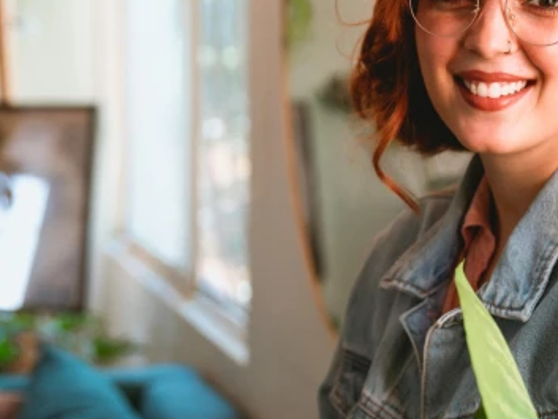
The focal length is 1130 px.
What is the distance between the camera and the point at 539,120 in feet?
3.15

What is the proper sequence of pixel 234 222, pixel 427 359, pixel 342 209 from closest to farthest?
1. pixel 427 359
2. pixel 342 209
3. pixel 234 222

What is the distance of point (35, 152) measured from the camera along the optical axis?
154 inches

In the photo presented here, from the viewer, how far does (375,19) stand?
3.67 ft

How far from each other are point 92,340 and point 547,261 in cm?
291

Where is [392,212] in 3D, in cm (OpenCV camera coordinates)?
(18, 0, 174)

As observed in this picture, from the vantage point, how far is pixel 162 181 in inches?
164

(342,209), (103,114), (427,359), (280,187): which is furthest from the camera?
(103,114)

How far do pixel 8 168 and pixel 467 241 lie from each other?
2.98 m

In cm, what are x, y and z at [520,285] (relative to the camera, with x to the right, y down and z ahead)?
(20, 6, 94)

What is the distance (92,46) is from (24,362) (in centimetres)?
173

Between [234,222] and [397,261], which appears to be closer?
[397,261]

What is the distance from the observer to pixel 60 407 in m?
2.45

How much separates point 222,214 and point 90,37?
1.81 m

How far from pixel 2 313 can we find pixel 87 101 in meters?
1.21

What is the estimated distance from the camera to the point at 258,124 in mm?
2447

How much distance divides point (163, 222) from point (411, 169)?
2.60 m

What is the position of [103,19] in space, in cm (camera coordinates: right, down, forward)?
(-72, -78, 472)

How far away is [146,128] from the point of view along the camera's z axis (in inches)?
173

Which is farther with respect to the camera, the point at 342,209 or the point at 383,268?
the point at 342,209

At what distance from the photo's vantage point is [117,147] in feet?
15.8

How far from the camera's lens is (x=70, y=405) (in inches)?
96.1

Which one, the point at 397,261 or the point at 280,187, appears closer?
the point at 397,261
